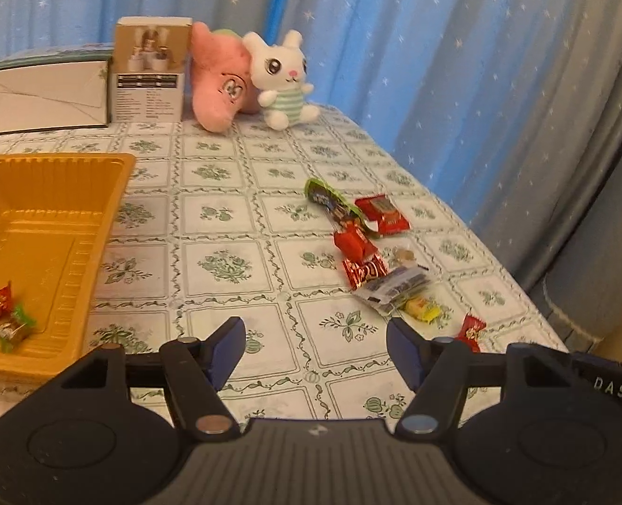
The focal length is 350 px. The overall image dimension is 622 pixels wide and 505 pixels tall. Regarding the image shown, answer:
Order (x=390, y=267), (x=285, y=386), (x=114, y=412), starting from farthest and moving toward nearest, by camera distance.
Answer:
1. (x=390, y=267)
2. (x=285, y=386)
3. (x=114, y=412)

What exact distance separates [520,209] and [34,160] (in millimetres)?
1317

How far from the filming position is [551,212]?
104.4 centimetres

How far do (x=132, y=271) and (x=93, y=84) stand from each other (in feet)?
1.25

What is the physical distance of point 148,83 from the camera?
0.51 meters

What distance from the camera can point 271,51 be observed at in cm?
54.8

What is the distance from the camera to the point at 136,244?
1.109ft

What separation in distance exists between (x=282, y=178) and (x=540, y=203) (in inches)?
39.38

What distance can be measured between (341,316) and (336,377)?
69 mm

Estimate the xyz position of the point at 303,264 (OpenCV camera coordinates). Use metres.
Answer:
(-0.008, 0.013, 0.373)

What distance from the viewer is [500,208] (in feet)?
3.68

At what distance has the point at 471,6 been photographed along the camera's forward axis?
67.4cm

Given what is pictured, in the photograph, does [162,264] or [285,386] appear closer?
[285,386]

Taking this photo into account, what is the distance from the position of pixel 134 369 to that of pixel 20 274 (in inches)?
11.93

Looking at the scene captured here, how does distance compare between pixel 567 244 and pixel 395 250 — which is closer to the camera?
pixel 395 250

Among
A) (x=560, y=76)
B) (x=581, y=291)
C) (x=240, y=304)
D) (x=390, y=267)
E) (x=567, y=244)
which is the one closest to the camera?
(x=240, y=304)

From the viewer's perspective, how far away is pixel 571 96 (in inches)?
32.09

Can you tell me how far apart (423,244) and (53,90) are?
643mm

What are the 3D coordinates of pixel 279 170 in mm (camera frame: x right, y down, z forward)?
(-46, -119, 503)

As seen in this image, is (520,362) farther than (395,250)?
No

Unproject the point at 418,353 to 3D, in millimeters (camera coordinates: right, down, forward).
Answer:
(33, 31, 101)

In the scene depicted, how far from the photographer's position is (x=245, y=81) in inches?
22.97

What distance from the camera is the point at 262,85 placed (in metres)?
0.57
